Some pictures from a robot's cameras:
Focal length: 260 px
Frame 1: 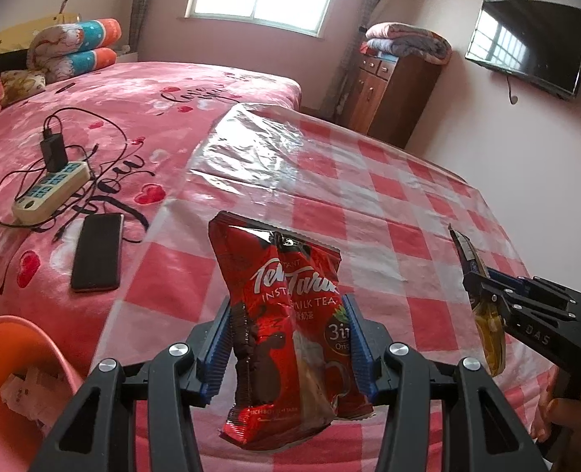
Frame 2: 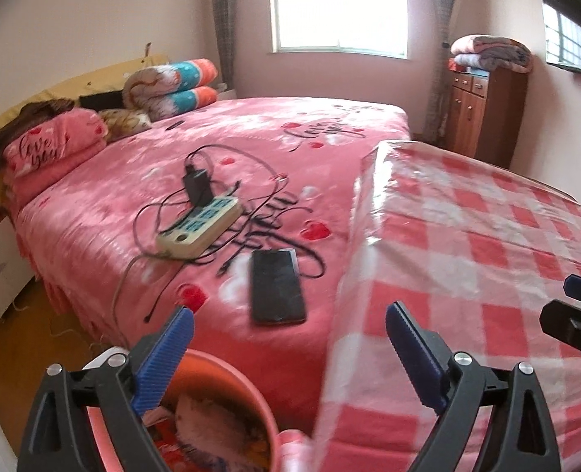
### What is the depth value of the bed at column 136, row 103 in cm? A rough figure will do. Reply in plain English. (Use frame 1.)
Around 62 cm.

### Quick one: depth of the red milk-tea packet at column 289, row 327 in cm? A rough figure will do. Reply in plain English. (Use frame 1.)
Approximately 9 cm.

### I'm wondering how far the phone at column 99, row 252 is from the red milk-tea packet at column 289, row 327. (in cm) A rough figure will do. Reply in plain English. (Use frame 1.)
Around 29 cm, point to point.

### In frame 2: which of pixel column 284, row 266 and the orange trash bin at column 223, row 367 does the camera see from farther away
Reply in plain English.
That's pixel column 284, row 266.

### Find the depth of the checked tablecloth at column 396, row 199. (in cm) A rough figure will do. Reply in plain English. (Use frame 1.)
Around 34 cm.

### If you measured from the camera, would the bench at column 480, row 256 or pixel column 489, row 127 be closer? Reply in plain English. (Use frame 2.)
Pretty sure it's the bench at column 480, row 256.

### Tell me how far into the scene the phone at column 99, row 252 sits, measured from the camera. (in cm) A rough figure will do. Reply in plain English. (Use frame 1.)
Somewhere near 25 cm.

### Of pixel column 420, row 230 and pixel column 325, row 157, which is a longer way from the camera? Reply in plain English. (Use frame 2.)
I think pixel column 325, row 157.

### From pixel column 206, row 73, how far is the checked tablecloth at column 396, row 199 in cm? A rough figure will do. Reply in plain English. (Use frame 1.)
It's about 133 cm.

